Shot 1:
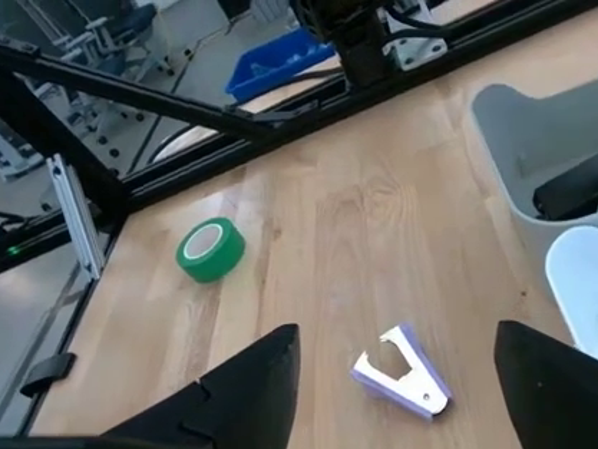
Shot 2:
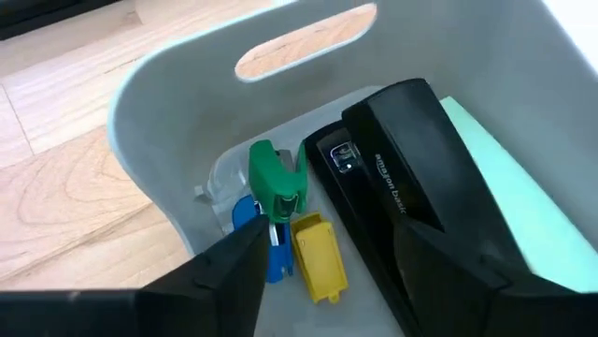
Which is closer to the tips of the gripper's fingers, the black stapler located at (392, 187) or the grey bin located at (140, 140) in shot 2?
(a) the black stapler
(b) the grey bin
(a) the black stapler
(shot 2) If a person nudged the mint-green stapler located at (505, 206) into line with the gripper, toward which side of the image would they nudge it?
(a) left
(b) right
(a) left
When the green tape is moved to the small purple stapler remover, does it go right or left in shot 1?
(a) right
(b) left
(a) right
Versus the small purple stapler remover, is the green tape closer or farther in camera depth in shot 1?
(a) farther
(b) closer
(a) farther
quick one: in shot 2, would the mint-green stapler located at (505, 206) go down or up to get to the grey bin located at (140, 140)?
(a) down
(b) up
(b) up
